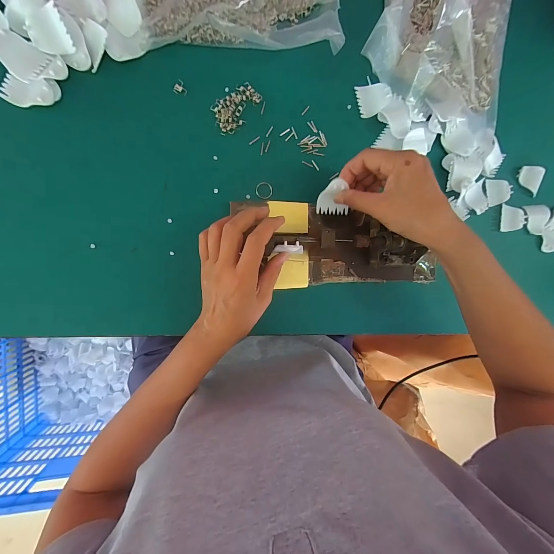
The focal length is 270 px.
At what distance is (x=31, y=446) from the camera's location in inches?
30.77

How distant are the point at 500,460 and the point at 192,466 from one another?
0.914 ft

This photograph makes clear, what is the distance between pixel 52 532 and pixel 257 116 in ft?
1.591

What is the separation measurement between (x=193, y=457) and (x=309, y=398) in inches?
4.34

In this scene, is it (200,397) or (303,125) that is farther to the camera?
(303,125)

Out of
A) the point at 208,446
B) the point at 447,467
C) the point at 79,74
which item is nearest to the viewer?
the point at 208,446

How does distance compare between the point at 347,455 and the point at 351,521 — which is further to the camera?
the point at 347,455

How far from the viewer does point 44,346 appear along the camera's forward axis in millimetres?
826

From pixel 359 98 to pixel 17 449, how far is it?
117.7 centimetres

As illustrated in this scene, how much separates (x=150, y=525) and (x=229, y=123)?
15.01 inches

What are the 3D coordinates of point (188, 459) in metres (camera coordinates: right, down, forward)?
(-0.066, 0.137, 0.203)

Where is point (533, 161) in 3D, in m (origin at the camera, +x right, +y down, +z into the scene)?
(0.453, -0.205, 0.479)

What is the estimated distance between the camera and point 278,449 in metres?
0.210

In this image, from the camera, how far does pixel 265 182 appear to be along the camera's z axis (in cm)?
34.2

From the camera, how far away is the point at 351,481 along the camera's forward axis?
185 millimetres

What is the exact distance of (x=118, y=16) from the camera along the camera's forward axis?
29.1 centimetres

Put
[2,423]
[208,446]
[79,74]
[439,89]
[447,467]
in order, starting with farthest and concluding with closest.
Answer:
[2,423] > [439,89] > [79,74] > [447,467] > [208,446]

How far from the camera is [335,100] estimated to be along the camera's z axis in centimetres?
35.4

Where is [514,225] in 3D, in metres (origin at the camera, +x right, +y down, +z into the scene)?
(0.351, -0.075, 0.400)

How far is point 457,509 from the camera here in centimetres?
16.9

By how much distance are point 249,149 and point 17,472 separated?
989 mm

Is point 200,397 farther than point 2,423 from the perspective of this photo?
No

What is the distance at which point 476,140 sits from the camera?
37.2 cm
